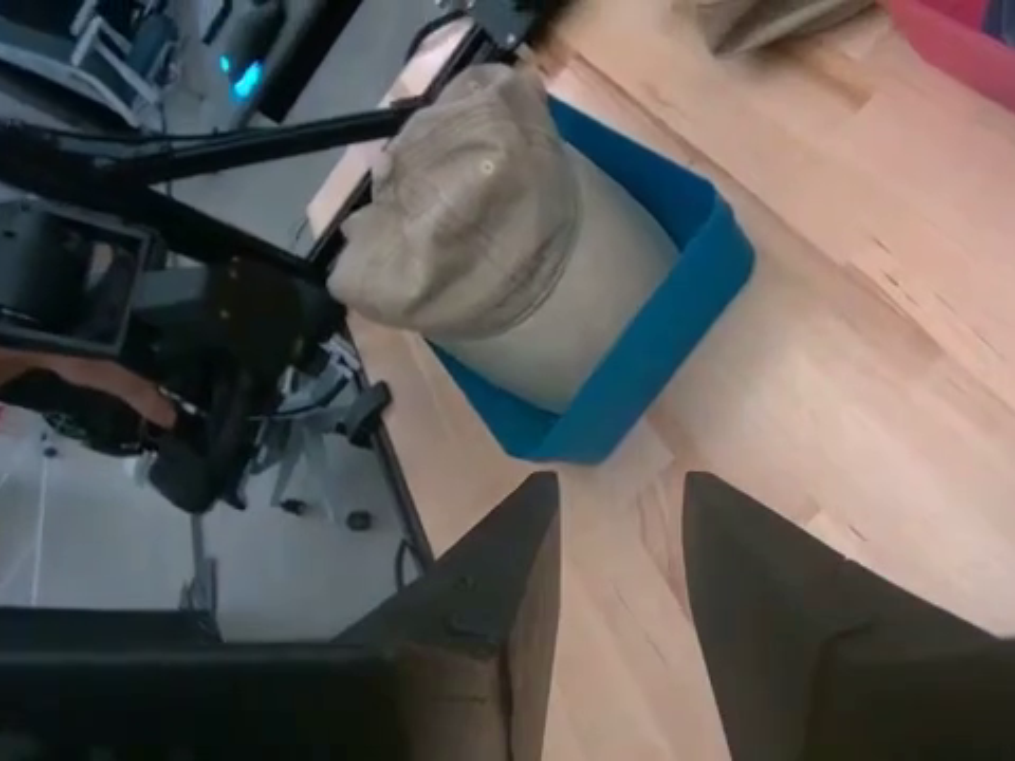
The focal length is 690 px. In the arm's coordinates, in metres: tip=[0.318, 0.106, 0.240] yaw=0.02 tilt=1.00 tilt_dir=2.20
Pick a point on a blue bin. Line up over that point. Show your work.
Blue bin: at (574, 436)
Going straight down, the gripper lands at: (989, 611)
Gap right in the picture ≈ -0.184 m
Gap up in the picture ≈ 0.105 m
Picture right, in the arm's axes = (cos(yaw), sin(yaw)) = (cos(0.02), sin(0.02)) = (1.000, 0.020)
Picture up, in the arm's axes = (-sin(yaw), cos(yaw)) = (-0.020, 1.000)
Move = gap right × picture right + gap up × picture up = -0.184 × (1.000, 0.020) + 0.105 × (-0.020, 1.000) = (-0.186, 0.101) m
Goal = tip + move = (0.318, 0.106) + (-0.186, 0.101) = (0.132, 0.207) m
Length of the move = √((-0.186)² + 0.101²) = 0.212 m
Lined up before moving (within 0.02 m)? 0.212 ≥ 0.02, so no
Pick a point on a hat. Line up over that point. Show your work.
Hat: at (508, 256)
Going straight down, the gripper lands at: (989, 611)
Gap right in the picture ≈ -0.169 m
Gap up in the picture ≈ 0.185 m
Picture right, in the arm's axes = (cos(yaw), sin(yaw)) = (cos(0.02), sin(0.02)) = (1.000, 0.020)
Picture up, in the arm's axes = (-sin(yaw), cos(yaw)) = (-0.020, 1.000)
Move = gap right × picture right + gap up × picture up = -0.169 × (1.000, 0.020) + 0.185 × (-0.020, 1.000) = (-0.173, 0.182) m
Goal = tip + move = (0.318, 0.106) + (-0.173, 0.182) = (0.145, 0.288) m
Length of the move = √((-0.173)² + 0.182²) = 0.251 m
Lined up before moving (within 0.02 m)? 0.251 ≥ 0.02, so no
